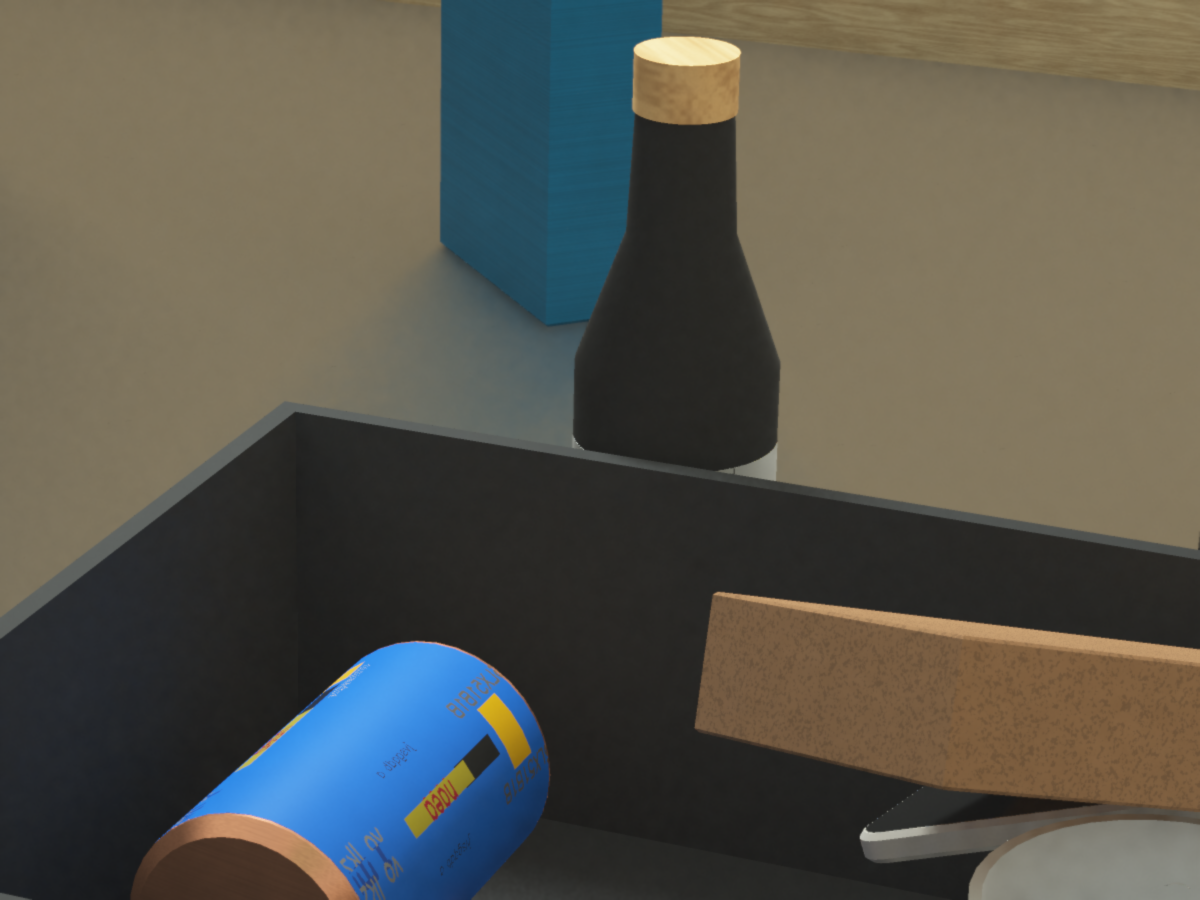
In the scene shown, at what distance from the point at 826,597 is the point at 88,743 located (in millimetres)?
210

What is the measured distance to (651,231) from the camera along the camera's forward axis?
1.03 metres

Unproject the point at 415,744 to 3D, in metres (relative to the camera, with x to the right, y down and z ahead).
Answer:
(-0.047, 0.075, 0.924)

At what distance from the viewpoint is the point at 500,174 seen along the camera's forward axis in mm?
3576

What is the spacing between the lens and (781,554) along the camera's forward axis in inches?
40.31

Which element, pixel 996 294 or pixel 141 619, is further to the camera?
pixel 996 294

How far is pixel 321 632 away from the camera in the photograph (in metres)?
1.09

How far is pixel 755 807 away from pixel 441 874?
0.555ft

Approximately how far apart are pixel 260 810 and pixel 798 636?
0.14 metres

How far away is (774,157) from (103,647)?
10.259 feet

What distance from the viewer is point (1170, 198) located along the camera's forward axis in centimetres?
395.0

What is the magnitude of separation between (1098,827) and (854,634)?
83 millimetres

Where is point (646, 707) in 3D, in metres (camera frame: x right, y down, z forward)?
(0.013, 0.075, 1.057)

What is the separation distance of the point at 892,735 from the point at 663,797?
257 millimetres

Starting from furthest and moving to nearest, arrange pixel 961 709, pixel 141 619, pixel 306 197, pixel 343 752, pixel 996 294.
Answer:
pixel 306 197
pixel 996 294
pixel 141 619
pixel 343 752
pixel 961 709

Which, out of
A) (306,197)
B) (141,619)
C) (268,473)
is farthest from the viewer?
(306,197)

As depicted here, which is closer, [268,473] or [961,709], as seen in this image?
[961,709]

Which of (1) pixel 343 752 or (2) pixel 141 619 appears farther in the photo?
(2) pixel 141 619

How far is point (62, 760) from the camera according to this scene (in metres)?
0.96

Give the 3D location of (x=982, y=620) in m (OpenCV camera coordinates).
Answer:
(0.106, 0.047, 1.008)

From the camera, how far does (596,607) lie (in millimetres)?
1052

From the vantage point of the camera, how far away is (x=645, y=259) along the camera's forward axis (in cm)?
103.4

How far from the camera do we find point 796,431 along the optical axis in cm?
328.7
